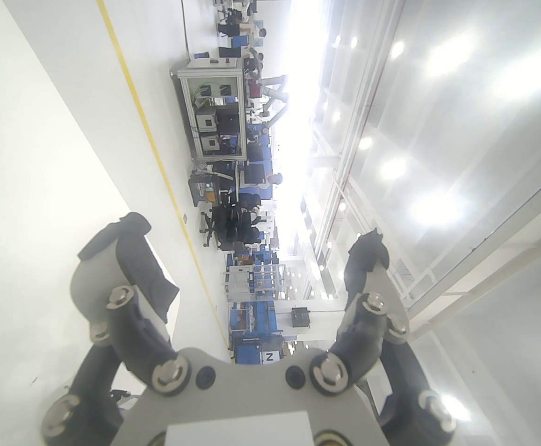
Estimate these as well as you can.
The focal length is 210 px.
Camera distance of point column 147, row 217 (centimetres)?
Approximately 191.4 centimetres

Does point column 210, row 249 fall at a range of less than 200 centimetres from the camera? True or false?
False

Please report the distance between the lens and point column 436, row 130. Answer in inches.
Approximately 169.5 inches

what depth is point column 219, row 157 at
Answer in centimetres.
Approximately 340.4 centimetres

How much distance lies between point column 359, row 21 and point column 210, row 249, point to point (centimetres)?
Approximately 662.2 centimetres

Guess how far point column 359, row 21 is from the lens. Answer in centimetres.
Approximately 549.7 centimetres

